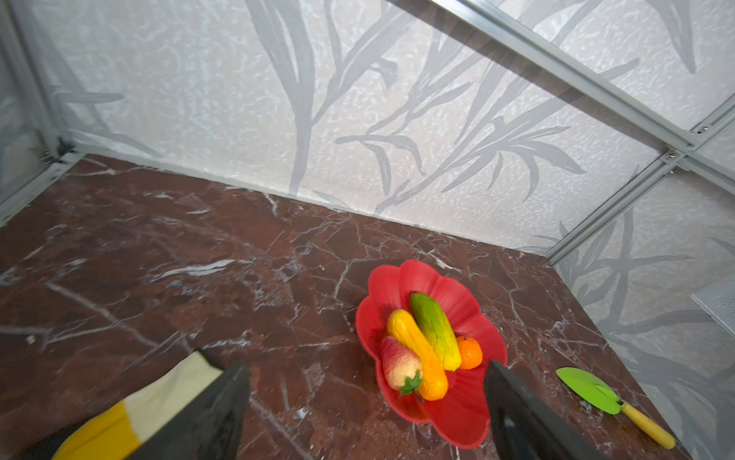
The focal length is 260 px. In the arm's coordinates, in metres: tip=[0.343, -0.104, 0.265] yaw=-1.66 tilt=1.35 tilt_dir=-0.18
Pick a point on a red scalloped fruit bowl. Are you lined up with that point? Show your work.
Red scalloped fruit bowl: pixel (458, 416)
Where the gripper would land, going straight down: below the image
Error right in the image ≈ 0.225 m
Error up in the image ≈ 0.069 m
Image right, in the arm's axes = (cos(yaw), sin(yaw)) = (cos(-1.66), sin(-1.66)) = (-0.089, -0.996)
Image up, in the arm's axes = (-sin(yaw), cos(yaw)) = (0.996, -0.089)
Move = error right × image right + error up × image up = 0.225 × (-0.089, -0.996) + 0.069 × (0.996, -0.089) = (0.049, -0.230) m
Target = tip + move = (0.343, -0.104) + (0.049, -0.230) = (0.392, -0.334) m
Distance to move = √(0.049² + (-0.230)²) = 0.235 m
Lined up (within 0.02 m)? 0.235 ≥ 0.02, so no
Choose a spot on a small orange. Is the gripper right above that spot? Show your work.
Small orange: pixel (471, 352)
Where the gripper would land, going straight down: below the image
Error right in the image ≈ 0.260 m
Error up in the image ≈ 0.146 m
Image right, in the arm's axes = (cos(yaw), sin(yaw)) = (cos(-1.66), sin(-1.66)) = (-0.089, -0.996)
Image up, in the arm's axes = (-sin(yaw), cos(yaw)) = (0.996, -0.089)
Move = error right × image right + error up × image up = 0.260 × (-0.089, -0.996) + 0.146 × (0.996, -0.089) = (0.122, -0.272) m
Target = tip + move = (0.343, -0.104) + (0.122, -0.272) = (0.465, -0.376) m
Distance to move = √(0.122² + (-0.272)²) = 0.298 m
Lined up (within 0.02 m)? 0.298 ≥ 0.02, so no
